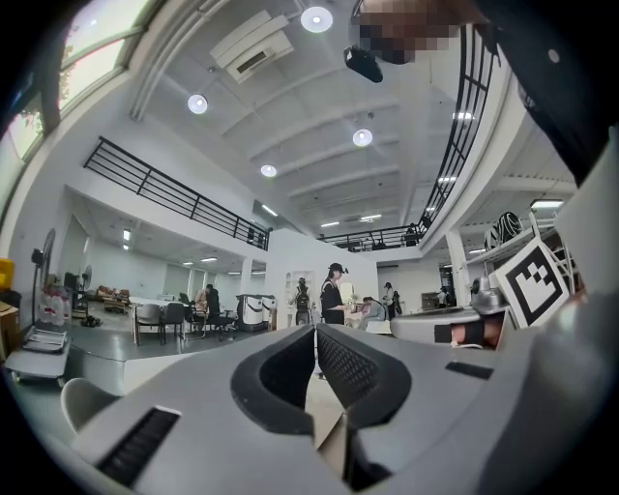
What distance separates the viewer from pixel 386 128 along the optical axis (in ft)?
11.707

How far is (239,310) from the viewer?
11.801 feet

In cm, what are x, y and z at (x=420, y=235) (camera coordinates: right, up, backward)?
(415.2, 51.6, -473.6)

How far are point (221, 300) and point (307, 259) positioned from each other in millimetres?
5693

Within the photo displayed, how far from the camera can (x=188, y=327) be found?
9.540 ft

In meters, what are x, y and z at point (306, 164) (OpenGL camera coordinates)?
(-0.173, 3.307, -5.227)

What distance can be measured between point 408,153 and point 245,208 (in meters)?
6.108

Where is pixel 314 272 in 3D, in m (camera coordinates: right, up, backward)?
(0.130, -0.707, -4.370)

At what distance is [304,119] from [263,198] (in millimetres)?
3344

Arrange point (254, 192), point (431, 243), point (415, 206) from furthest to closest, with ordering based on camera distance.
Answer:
point (415, 206)
point (254, 192)
point (431, 243)

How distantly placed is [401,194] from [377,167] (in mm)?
1918

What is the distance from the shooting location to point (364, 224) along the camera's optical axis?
8570mm

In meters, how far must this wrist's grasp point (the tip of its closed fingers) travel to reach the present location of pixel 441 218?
3.749

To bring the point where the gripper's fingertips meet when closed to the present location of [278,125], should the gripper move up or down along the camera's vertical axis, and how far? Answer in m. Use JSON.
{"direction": "up", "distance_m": 3.966}

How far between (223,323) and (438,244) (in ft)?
19.022

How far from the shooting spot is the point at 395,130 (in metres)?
3.565

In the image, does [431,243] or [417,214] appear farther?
[417,214]

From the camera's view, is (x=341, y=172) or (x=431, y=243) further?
(x=341, y=172)

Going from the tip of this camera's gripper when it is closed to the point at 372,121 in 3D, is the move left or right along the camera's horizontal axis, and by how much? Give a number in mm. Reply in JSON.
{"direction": "right", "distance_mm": 1921}

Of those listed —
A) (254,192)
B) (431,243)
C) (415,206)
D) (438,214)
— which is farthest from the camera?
(415,206)

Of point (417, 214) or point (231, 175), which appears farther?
point (417, 214)

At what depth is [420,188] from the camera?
5572 mm

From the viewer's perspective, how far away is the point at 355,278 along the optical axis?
3.906 m

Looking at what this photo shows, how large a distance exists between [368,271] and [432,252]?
8.636ft

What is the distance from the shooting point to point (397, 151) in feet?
14.093

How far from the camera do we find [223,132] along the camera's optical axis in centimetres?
359.0

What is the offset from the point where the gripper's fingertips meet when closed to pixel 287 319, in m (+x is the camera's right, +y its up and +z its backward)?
(-0.701, -2.097, -4.027)
